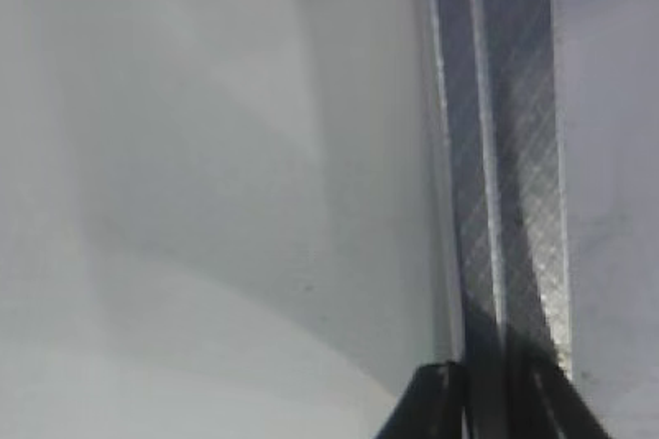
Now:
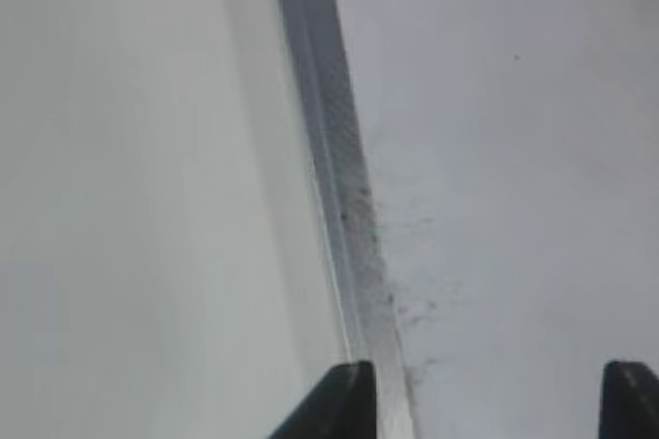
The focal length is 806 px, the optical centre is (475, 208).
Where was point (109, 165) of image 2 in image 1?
[54, 251]
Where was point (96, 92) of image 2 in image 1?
[27, 97]
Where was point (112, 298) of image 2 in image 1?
out of view
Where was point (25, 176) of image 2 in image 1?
out of view
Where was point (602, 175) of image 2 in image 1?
out of view
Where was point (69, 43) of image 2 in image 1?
out of view
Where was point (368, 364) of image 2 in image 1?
on the gripper
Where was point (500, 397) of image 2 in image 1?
out of view
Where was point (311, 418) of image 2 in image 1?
on the gripper
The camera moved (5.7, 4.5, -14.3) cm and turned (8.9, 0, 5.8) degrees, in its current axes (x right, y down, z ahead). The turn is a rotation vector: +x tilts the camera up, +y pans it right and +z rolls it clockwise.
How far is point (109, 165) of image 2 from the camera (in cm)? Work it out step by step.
Match in image 1: (54, 251)
Lens distortion: small
Corrected for the turn = (54, 251) rotated by (-8.9, 0, -5.8) degrees = (57, 422)
Shift in y = 422 − 165 = 257 px
Pixels from centre = 422 − 208 = 214 px
Depth = (focal length × move down − pixels from centre × move ahead) / shift = (806 × 4.5 − 214 × (-14.3)) / 257 = (3627 − (-3060.2)) / 257 = 6687.2 / 257 = 26.0 cm
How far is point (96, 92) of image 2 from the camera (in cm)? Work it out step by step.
Match in image 1: (27, 97)
Lens distortion: small
Corrected for the turn = (27, 97) rotated by (-8.9, 0, -5.8) degrees = (27, 268)
Shift in y = 268 − 92 = 176 px
Pixels from centre = 268 − 208 = 60 px
Depth = (focal length × move down − pixels from centre × move ahead) / shift = (806 × 4.5 − 60 × (-14.3)) / 176 = (3627 − (-858)) / 176 = 4485 / 176 = 25.5 cm
